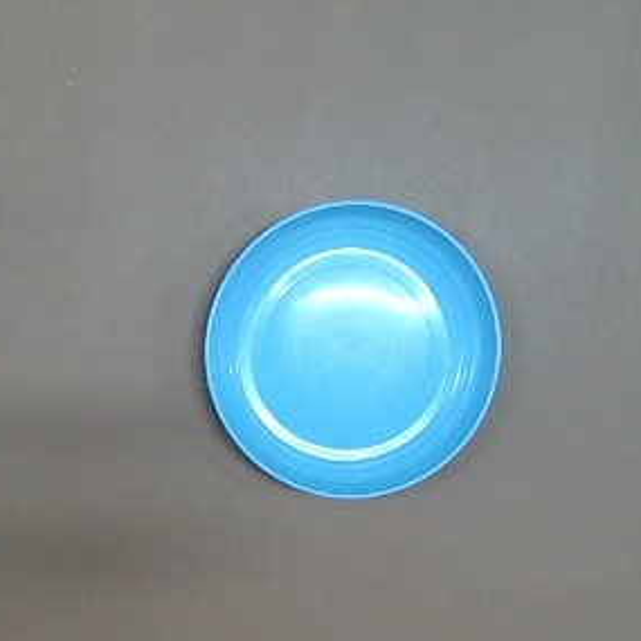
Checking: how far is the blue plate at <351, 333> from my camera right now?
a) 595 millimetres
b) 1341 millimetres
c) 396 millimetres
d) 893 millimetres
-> a)
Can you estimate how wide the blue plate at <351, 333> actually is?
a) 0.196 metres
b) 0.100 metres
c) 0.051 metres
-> a)
